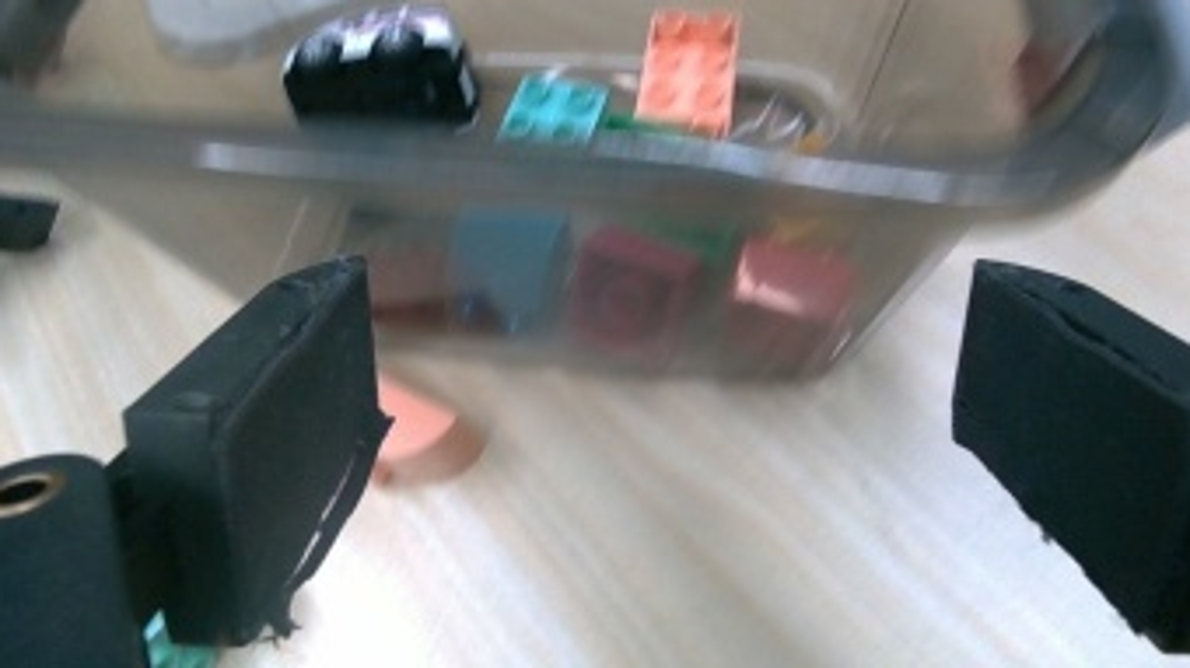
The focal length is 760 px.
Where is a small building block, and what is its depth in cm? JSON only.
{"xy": [687, 78], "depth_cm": 26.2}
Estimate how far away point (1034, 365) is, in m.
0.083
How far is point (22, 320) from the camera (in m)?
0.265
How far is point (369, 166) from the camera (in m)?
0.126
